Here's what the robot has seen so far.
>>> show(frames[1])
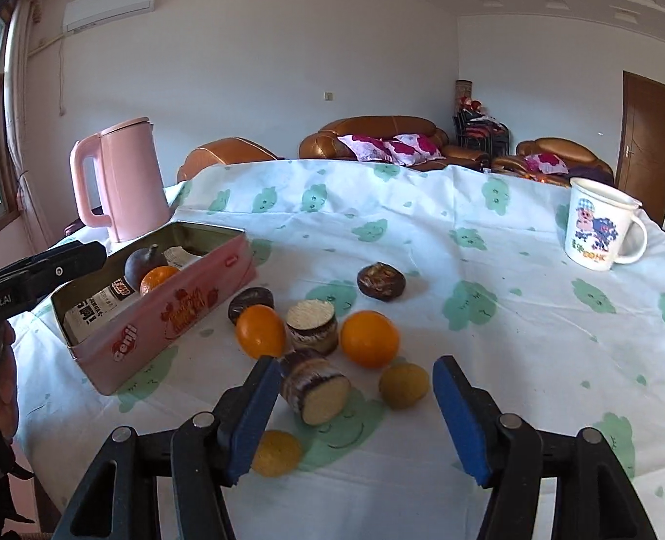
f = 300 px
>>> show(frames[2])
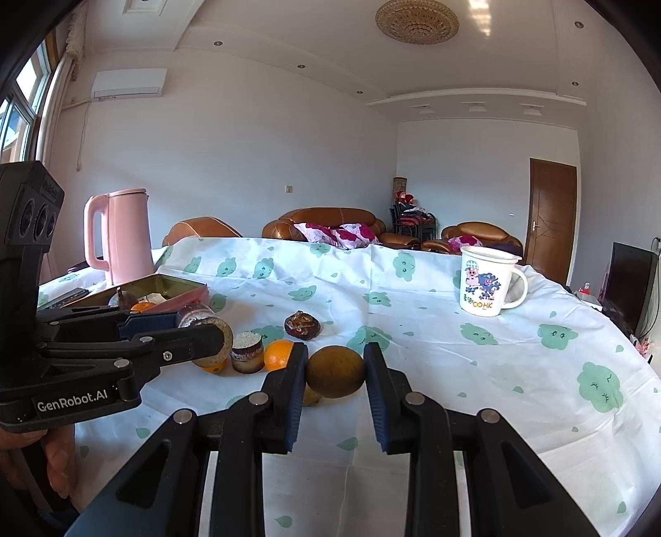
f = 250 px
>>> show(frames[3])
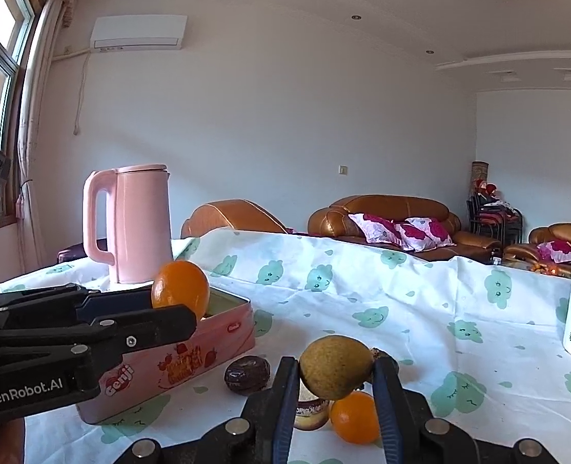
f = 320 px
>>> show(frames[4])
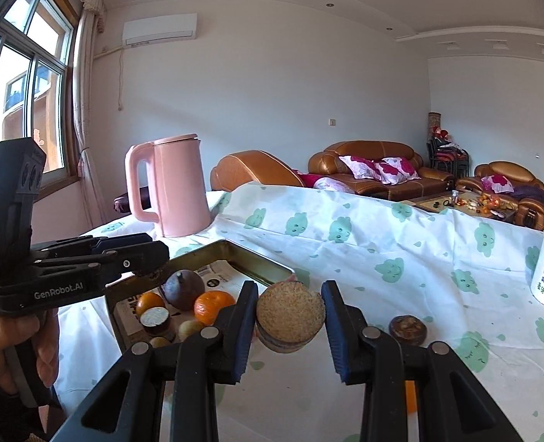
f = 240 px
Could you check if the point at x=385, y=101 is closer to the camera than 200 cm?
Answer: No
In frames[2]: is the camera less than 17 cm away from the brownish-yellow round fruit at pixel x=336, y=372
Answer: Yes
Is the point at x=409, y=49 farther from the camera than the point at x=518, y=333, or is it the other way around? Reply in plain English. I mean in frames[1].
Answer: Of the pair the point at x=409, y=49 and the point at x=518, y=333, the one farther out is the point at x=409, y=49.
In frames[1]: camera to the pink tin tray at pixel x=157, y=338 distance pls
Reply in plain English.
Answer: The camera is separated from the pink tin tray at pixel x=157, y=338 by 21 cm.
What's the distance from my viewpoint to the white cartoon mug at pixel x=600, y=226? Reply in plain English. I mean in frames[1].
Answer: From where the picture was taken, the white cartoon mug at pixel x=600, y=226 is about 23 cm away.
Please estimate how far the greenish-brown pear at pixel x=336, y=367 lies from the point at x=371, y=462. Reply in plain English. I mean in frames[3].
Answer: In the real scene, the greenish-brown pear at pixel x=336, y=367 and the point at x=371, y=462 are separated by 11 cm, point to point.
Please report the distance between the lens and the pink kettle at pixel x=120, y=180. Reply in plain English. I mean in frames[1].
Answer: From where the picture was taken, the pink kettle at pixel x=120, y=180 is about 42 cm away.
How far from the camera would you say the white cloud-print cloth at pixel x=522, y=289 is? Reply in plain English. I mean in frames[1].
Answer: Looking through the camera, the white cloud-print cloth at pixel x=522, y=289 is about 24 cm away.
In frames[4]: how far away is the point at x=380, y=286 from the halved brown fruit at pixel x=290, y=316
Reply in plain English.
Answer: The halved brown fruit at pixel x=290, y=316 and the point at x=380, y=286 sit about 23 cm from each other.
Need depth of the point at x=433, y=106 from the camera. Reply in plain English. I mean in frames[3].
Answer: The distance from the camera to the point at x=433, y=106 is 364 cm.
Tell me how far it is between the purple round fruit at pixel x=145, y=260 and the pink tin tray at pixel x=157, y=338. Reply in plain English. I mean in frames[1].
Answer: The direct distance between the purple round fruit at pixel x=145, y=260 and the pink tin tray at pixel x=157, y=338 works out to 11 cm.
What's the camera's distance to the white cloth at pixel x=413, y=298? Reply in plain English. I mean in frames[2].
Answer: Relative to the camera, the white cloth at pixel x=413, y=298 sits at a depth of 42 cm.
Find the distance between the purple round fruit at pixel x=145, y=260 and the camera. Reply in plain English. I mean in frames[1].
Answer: The purple round fruit at pixel x=145, y=260 has a depth from the camera of 27 cm.
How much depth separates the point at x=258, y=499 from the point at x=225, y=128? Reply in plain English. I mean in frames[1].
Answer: With the point at x=258, y=499 set to zero depth, the point at x=225, y=128 sits at 216 cm.
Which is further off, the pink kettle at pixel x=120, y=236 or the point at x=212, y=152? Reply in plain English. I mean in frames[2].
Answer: Of the pink kettle at pixel x=120, y=236 and the point at x=212, y=152, the more distant from the viewpoint is the point at x=212, y=152.
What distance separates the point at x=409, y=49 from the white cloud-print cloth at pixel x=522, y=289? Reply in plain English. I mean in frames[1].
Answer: The point at x=409, y=49 and the white cloud-print cloth at pixel x=522, y=289 sit about 408 cm from each other.
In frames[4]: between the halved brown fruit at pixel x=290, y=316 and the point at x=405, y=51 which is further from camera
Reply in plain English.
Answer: Depth comparison of the halved brown fruit at pixel x=290, y=316 and the point at x=405, y=51: the farther is the point at x=405, y=51.
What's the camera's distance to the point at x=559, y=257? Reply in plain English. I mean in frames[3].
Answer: The range from the camera to the point at x=559, y=257 is 232 cm.
